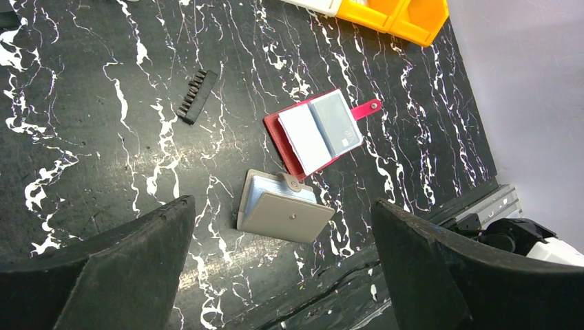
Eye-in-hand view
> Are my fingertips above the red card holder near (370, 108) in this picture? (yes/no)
No.
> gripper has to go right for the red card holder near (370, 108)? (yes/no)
yes
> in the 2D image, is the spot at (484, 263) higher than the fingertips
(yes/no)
No.
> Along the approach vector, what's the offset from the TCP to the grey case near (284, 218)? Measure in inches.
Roughly 4.1 in ahead of the tips.
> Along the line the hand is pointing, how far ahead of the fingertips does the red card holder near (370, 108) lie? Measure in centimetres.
32.6 cm forward.
